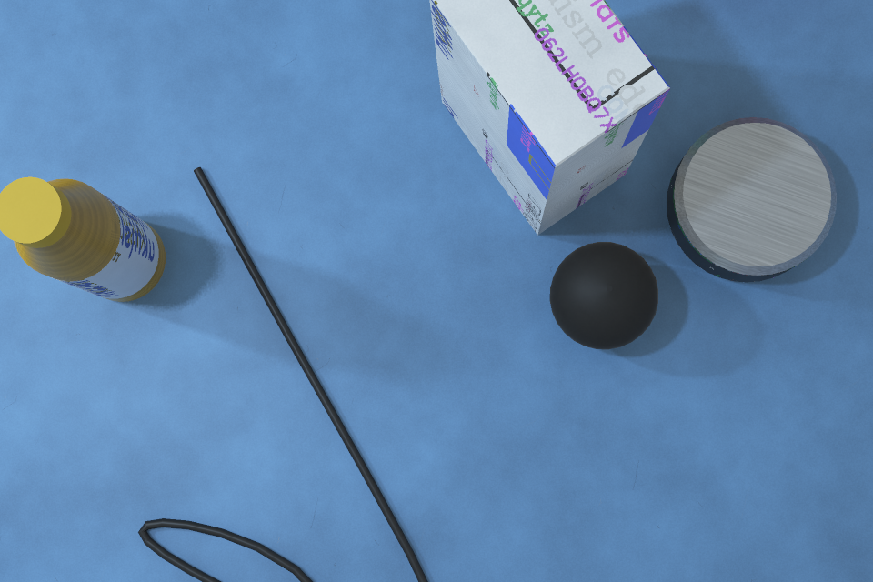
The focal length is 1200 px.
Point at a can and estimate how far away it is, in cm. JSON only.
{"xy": [751, 199], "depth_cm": 62.7}
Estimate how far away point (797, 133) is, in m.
0.632
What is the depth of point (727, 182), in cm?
62.8
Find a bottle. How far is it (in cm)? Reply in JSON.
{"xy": [82, 237], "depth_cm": 55.6}
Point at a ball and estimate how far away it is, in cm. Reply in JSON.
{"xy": [604, 296], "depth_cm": 60.2}
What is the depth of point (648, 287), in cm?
61.0
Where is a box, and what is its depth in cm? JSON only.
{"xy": [546, 95], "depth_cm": 50.6}
